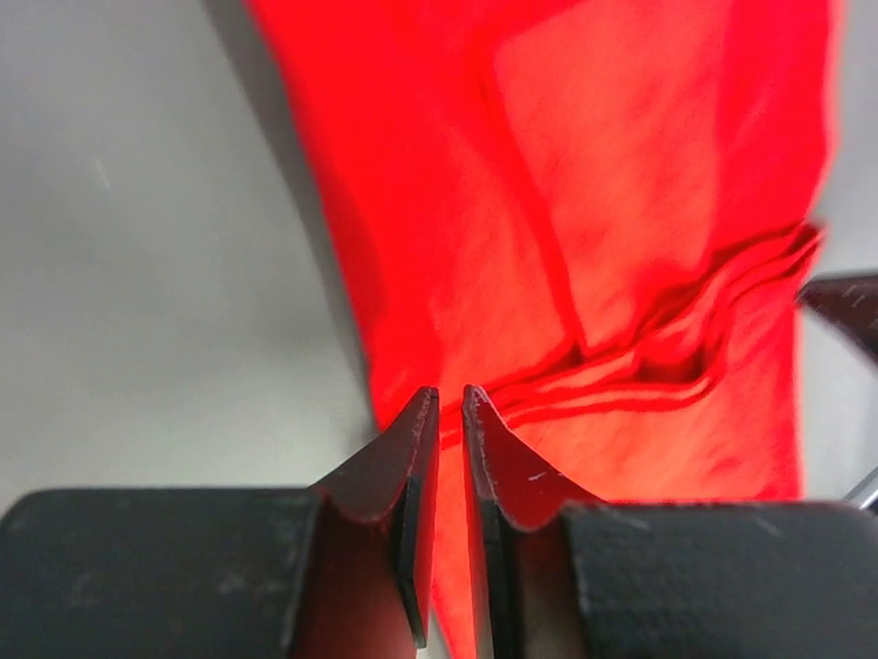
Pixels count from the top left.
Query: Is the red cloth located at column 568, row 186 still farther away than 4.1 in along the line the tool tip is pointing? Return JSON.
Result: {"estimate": false}
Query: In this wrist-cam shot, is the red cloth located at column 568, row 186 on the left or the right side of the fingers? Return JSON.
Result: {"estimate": "right"}
